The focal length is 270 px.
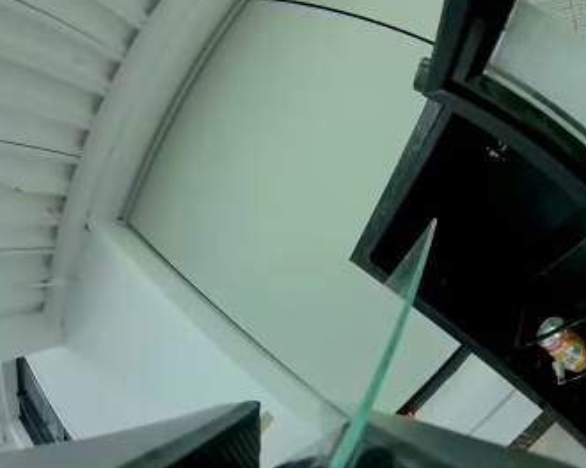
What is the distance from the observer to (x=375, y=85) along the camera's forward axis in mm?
1139

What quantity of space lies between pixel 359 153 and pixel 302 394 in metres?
1.135

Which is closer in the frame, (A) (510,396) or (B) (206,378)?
(A) (510,396)

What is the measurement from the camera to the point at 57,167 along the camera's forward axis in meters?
1.419

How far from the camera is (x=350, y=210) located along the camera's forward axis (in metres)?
1.160

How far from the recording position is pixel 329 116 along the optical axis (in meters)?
1.219

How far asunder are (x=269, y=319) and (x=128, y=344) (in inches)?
37.25

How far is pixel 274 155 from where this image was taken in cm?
132.2

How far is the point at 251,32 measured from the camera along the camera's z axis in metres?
1.442

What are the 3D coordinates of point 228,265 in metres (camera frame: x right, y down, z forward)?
(-0.346, 0.163, 1.406)

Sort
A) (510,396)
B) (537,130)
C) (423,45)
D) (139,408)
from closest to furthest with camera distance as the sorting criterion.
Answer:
(537,130)
(510,396)
(423,45)
(139,408)

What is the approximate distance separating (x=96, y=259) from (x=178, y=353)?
2.993 ft

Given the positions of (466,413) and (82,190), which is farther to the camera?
(82,190)

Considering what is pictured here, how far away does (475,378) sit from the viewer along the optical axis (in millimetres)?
872

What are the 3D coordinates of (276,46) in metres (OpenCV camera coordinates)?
(-0.097, -1.038, 1.363)

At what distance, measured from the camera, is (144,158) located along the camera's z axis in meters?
1.684

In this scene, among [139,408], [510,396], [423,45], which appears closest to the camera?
[510,396]

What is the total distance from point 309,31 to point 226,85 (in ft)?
1.810

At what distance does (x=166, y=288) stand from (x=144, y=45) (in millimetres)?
1485

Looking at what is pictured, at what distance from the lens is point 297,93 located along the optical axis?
1.293 m

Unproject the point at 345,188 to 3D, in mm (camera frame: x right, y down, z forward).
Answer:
(229, -201, 1173)

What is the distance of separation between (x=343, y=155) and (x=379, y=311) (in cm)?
70.5

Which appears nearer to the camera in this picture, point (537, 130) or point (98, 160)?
point (537, 130)
